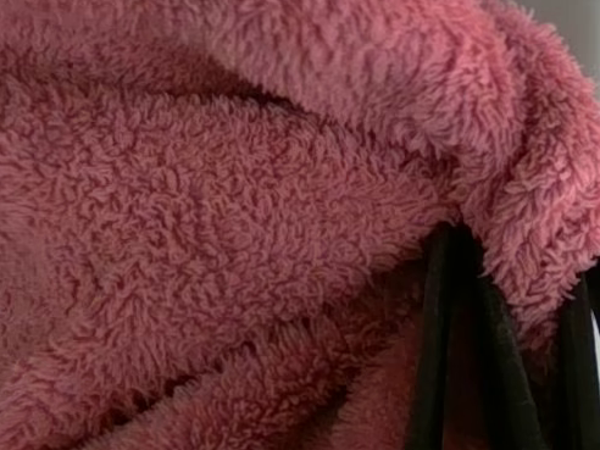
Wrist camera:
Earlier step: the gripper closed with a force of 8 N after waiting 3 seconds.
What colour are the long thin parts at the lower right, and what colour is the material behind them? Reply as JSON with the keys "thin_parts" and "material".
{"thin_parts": "black", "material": "pink"}
The spot at pixel <54, 246>: more than 6.2 centimeters from the lens or not? (yes/no)
yes
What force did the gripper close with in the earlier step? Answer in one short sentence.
The gripper closed with a force of 8 N.
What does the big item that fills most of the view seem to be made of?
It seems to be made of a soft, fluffy fabric.
Give the depth of the towel at <172, 177> relative to the camera. (Unit: cm)
12.2
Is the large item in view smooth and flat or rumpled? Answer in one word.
Rumpled
